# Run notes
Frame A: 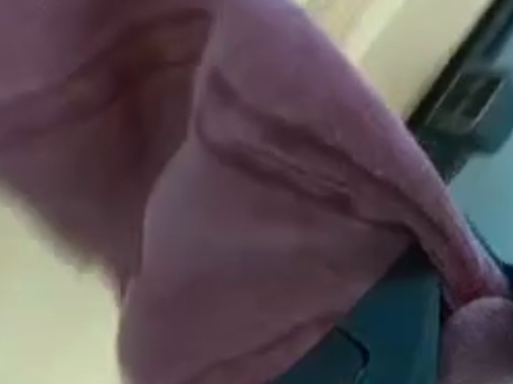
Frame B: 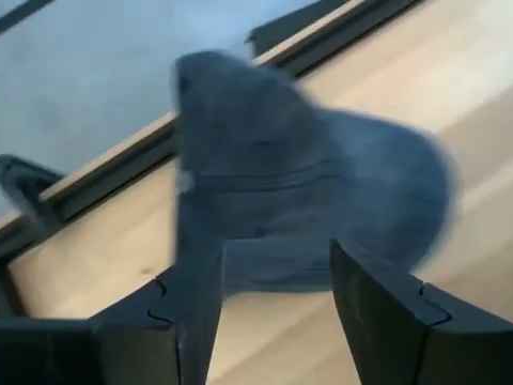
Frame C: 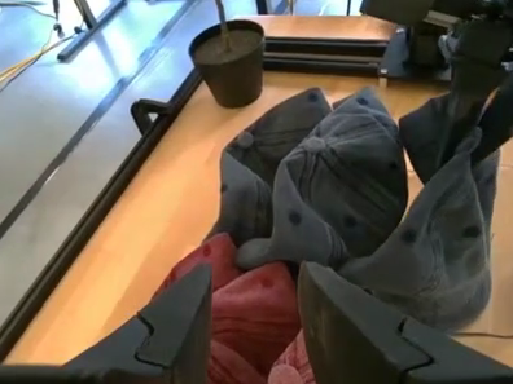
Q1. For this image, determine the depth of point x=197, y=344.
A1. about 0.081 m

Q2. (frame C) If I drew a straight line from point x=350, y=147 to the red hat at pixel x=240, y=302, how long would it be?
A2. about 0.155 m

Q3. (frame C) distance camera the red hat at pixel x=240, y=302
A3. about 0.276 m

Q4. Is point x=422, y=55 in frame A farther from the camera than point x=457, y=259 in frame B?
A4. yes

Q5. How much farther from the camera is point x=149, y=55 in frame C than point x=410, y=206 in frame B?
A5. 2.411 m

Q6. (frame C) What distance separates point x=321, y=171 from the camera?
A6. about 0.339 m

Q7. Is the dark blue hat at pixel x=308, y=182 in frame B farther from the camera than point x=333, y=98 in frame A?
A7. yes

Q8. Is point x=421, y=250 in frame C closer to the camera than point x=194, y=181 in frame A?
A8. no

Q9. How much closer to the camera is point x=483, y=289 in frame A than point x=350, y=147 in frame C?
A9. 0.254 m

